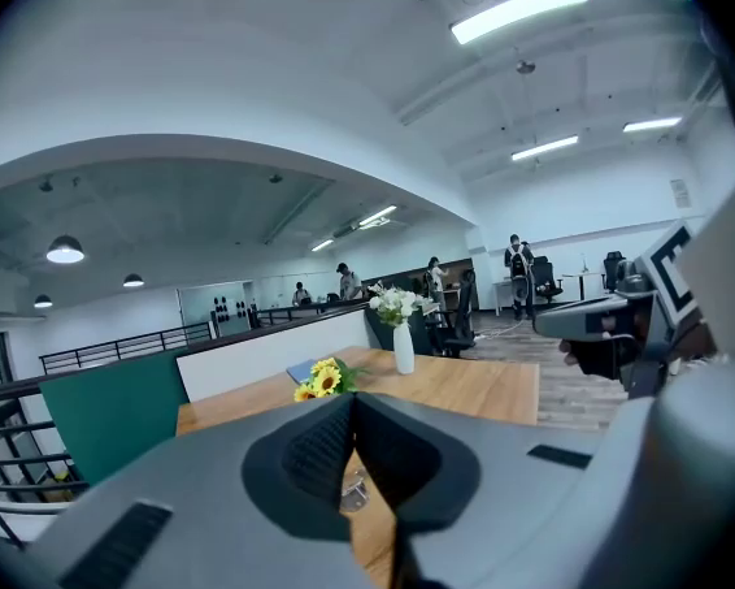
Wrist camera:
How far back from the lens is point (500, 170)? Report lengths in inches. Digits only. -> 140.1
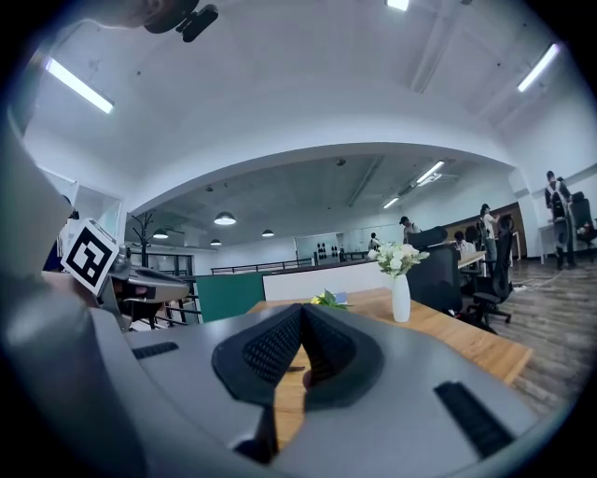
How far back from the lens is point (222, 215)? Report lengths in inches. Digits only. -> 121.1
